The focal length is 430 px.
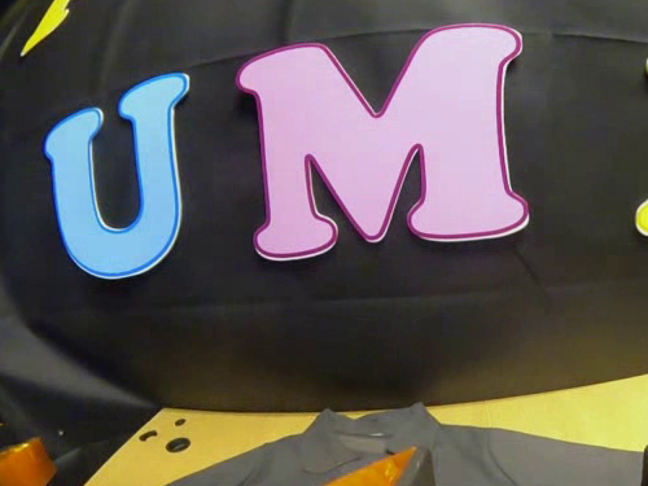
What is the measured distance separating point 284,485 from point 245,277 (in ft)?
1.174

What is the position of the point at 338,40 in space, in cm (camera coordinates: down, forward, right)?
(-32.0, 53.8, -1.3)

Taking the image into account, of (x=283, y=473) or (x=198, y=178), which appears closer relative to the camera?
(x=283, y=473)

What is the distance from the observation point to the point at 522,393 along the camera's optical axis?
24.31 inches

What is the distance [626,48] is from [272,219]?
598mm

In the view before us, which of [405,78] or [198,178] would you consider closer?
[405,78]

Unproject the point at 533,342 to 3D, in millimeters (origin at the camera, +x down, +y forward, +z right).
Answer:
(185, 584, 327)

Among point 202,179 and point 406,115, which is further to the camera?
point 202,179

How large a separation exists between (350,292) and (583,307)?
1.220 feet

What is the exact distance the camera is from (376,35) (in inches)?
20.65

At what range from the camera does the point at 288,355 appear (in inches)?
27.51

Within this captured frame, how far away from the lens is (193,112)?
620 mm

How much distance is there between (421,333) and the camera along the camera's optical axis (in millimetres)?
626

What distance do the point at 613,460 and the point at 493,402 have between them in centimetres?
27.4

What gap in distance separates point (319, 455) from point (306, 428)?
9.5 cm

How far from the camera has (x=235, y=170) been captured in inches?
24.51

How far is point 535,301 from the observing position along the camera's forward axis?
56.5 cm

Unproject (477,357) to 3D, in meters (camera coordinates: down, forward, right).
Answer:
(0.211, 0.615, 0.240)

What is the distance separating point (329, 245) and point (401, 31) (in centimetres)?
35.7

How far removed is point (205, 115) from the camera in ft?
2.035

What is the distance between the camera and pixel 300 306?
26.08 inches
